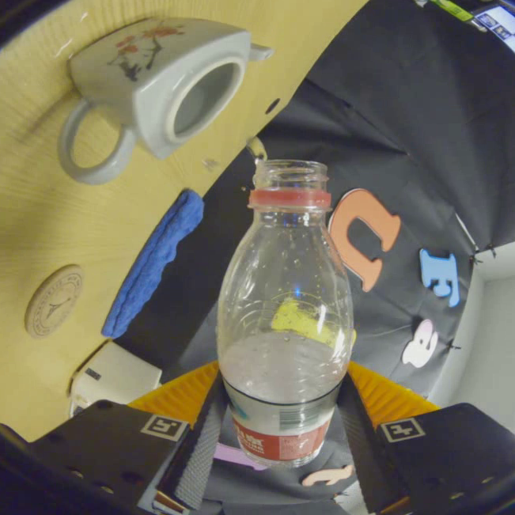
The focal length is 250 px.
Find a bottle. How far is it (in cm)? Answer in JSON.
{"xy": [285, 339], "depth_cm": 9.3}
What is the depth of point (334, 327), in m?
0.097
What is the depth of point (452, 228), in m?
1.095
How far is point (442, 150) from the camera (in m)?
0.809
